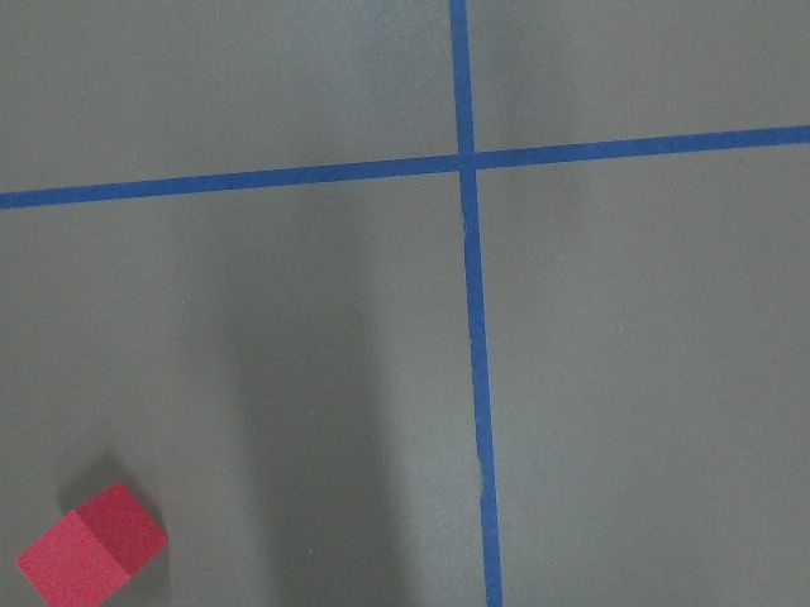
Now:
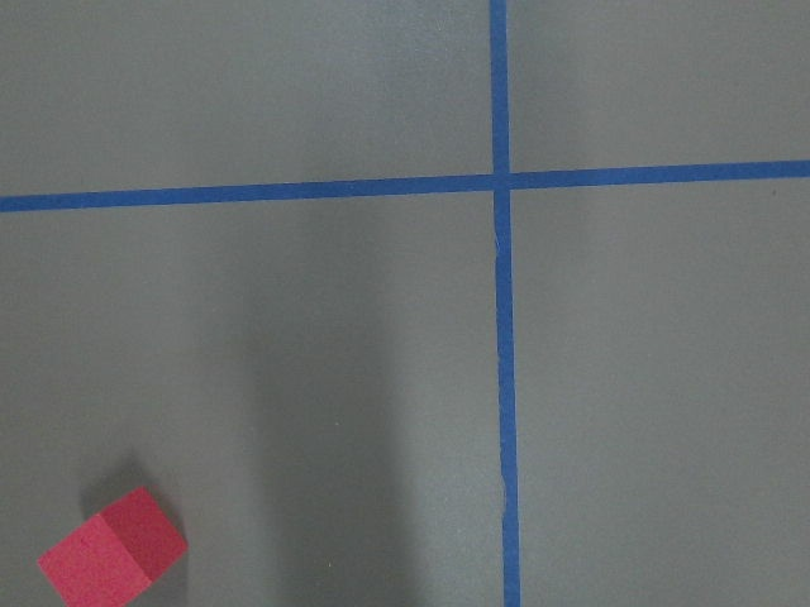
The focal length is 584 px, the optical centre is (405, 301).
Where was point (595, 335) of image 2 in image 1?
[566, 313]
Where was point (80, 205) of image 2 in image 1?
[43, 201]
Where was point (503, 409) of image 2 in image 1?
[477, 390]
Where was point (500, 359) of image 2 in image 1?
[472, 341]
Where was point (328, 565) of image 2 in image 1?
[309, 553]
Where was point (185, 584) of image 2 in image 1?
[167, 578]
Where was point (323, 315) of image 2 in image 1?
[293, 303]
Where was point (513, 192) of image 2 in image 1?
[479, 172]
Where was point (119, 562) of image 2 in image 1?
[96, 557]
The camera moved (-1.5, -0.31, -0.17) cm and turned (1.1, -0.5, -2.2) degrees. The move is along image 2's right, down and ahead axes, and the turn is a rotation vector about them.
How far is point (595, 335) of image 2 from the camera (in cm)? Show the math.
Match in image 1: (566, 313)
Lens distortion: small
With the camera's turn undone = (566, 313) rotated by (-1.1, 0.5, 2.2) degrees = (571, 331)
Disparity in x = 571 - 595 = -24 px
Pixels from centre = 571 - 405 = 166 px
Depth = (focal length · move right - pixels from centre · move ahead) / disparity = (584 · (-1.5) - 166 · (-0.17)) / (-24) = (-876 - (-28.22)) / (-24) = -847.78 / (-24) = 35.3 cm
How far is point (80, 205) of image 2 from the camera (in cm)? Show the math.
Match in image 1: (43, 201)
Lens distortion: small
With the camera's turn undone = (43, 201) rotated by (-1.1, 0.5, 2.2) degrees = (55, 199)
Disparity in x = 55 - 80 = -25 px
Pixels from centre = 55 - 405 = -350 px
Depth = (focal length · move right - pixels from centre · move ahead) / disparity = (584 · (-1.5) - (-350) · (-0.17)) / (-25) = (-876 - 59.5) / (-25) = -935.5 / (-25) = 37.4 cm
